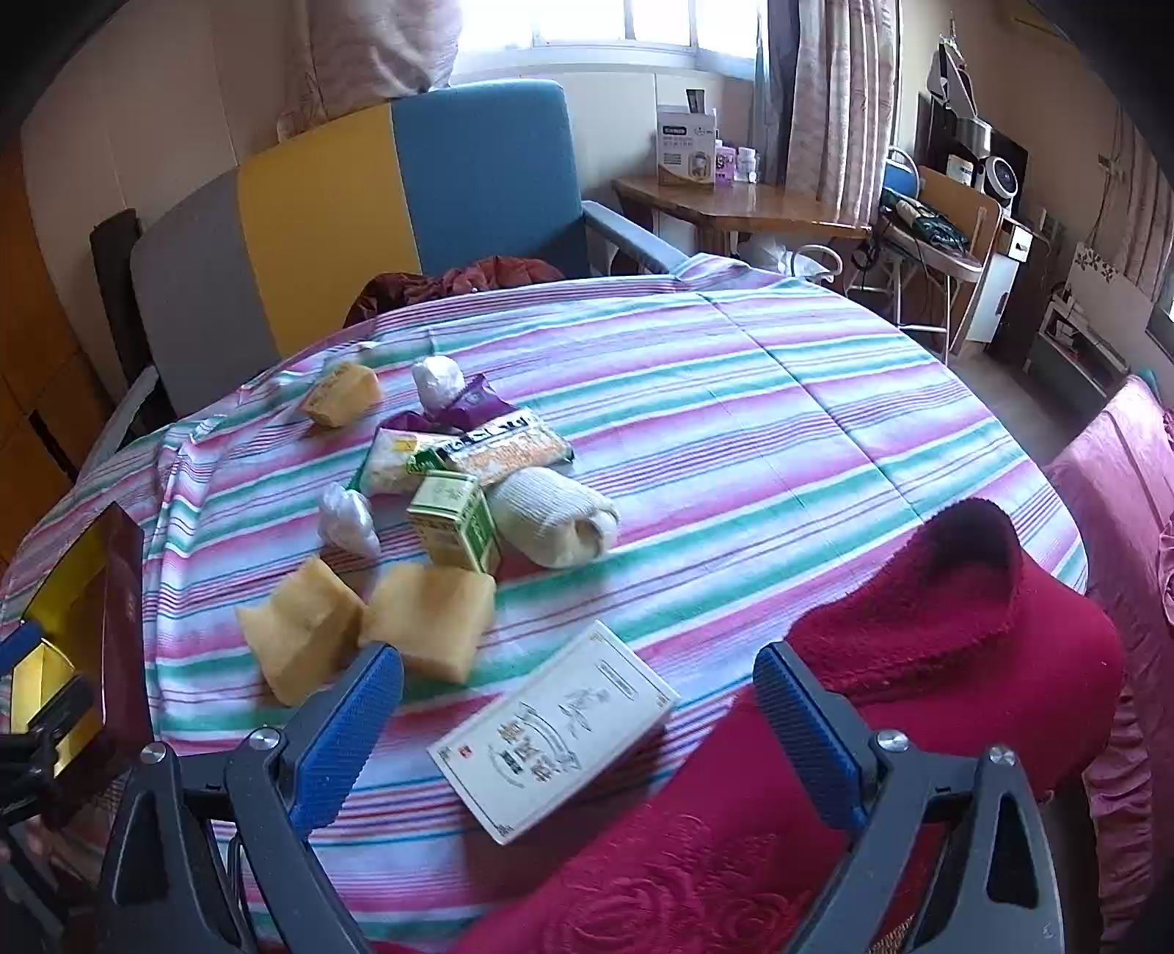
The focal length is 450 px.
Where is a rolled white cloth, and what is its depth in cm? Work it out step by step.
Position in the image: (555, 517)
Edges: (529, 559), (569, 478)
Size in pixels = √((569 - 529)² + (559 - 478)²) = 90 px
True size ≈ 5.4 cm
Distance = focal length · true size / size in pixels = 450 · 5.4 / 90 = 27.0 cm
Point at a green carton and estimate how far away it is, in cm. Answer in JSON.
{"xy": [451, 521], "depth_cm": 21.9}
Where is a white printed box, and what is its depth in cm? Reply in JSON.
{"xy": [557, 734], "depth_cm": 16.4}
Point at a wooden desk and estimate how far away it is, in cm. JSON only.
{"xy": [734, 197], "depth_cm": 86.2}
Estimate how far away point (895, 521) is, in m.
0.28
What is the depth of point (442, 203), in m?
0.75
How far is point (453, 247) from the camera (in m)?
0.82
